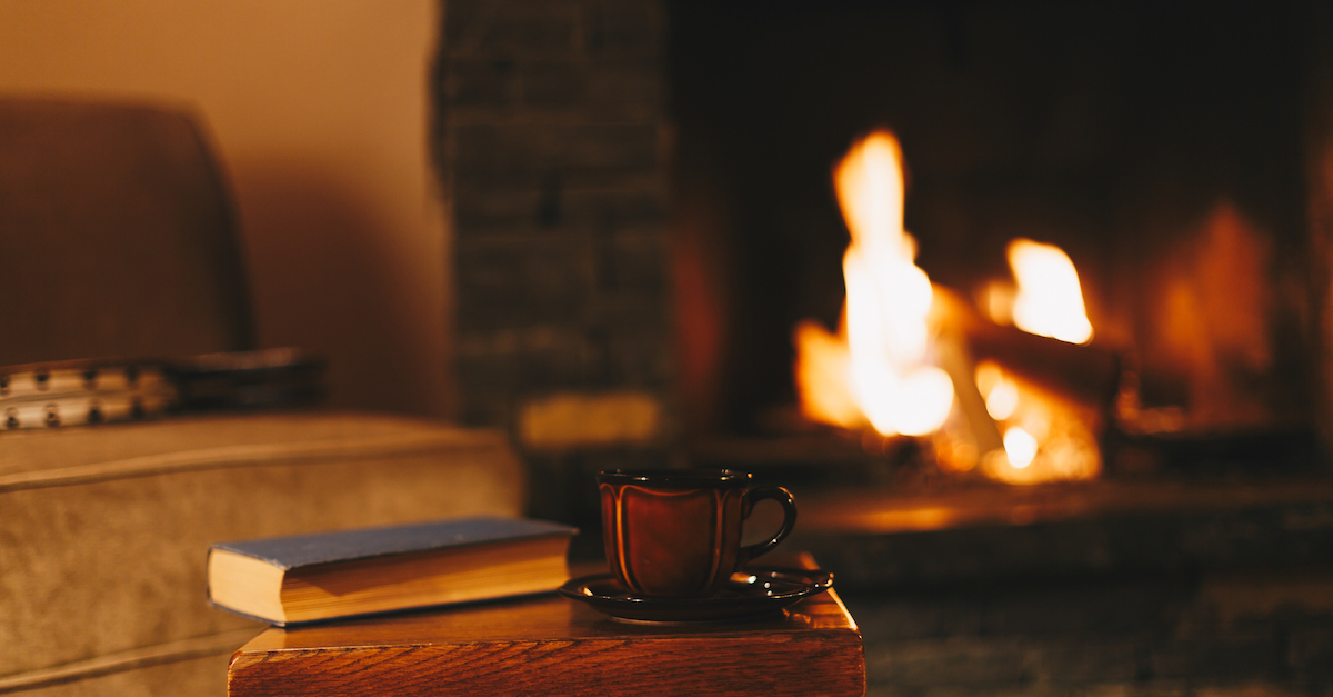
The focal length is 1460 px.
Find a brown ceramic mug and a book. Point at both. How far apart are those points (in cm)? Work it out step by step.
Brown ceramic mug: pixel (681, 528), depth ≈ 77.5 cm
Book: pixel (387, 568), depth ≈ 82.9 cm
Difference in the image plane ≈ 16.9 cm
Depth difference = 82.9 − 77.5 = 5.4 cm
Distance = √(difference in the image plane² + depth difference²) = √(16.9² + 5.4²) = 17.7 cm
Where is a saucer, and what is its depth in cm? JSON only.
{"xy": [712, 609], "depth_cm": 76.9}
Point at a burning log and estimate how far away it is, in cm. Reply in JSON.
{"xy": [1039, 356], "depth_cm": 183.1}
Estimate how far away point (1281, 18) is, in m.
1.787
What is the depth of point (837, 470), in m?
1.771
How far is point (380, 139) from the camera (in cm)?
195.7
